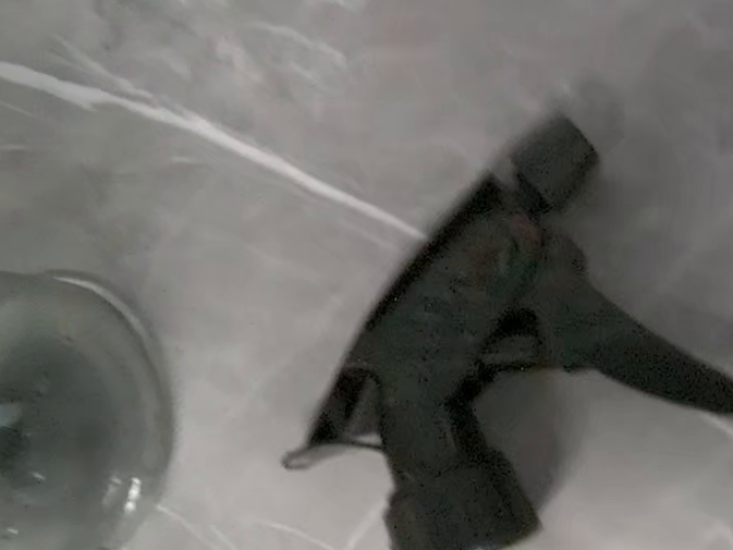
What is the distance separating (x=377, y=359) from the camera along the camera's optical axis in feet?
0.522

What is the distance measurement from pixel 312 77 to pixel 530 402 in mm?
92

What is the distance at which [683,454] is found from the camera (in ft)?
0.473

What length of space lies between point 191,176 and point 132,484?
79 millimetres

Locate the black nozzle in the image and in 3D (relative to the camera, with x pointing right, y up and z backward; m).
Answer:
(478,364), at (0.024, -0.018, -0.151)

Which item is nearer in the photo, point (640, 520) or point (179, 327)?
point (640, 520)

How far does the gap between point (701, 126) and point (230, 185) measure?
11.3 cm

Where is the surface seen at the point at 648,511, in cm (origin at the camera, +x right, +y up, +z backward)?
(6.0, -4.6, -14.5)

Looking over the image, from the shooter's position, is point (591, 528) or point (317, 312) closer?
point (591, 528)

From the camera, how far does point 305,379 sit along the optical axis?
18.2 cm

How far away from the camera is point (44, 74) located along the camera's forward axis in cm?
22.8

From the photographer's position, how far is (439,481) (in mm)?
148

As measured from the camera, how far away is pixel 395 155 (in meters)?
0.179

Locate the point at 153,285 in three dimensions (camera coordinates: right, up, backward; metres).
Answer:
(-0.057, -0.004, -0.205)

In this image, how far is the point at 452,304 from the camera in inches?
6.08

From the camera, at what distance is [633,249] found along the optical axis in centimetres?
15.4

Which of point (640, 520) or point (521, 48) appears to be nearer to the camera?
point (640, 520)

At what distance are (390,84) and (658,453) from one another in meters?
0.100
